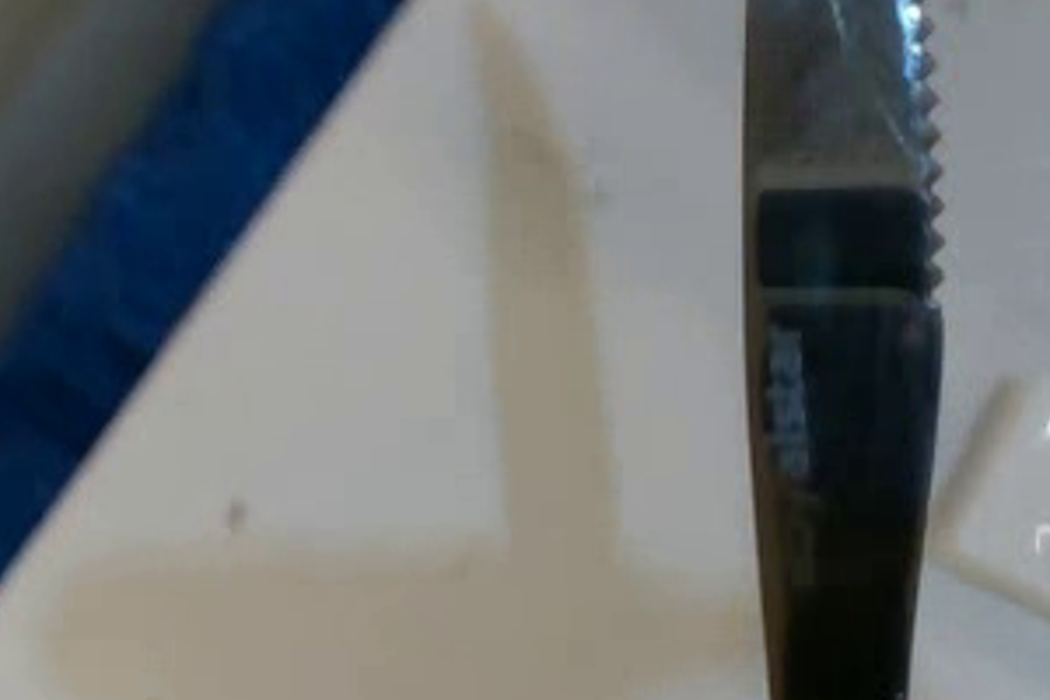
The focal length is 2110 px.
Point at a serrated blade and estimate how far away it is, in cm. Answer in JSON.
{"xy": [841, 145], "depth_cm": 14.8}
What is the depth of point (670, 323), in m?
0.339
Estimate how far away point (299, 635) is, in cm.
34.5
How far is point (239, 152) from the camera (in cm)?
58.6
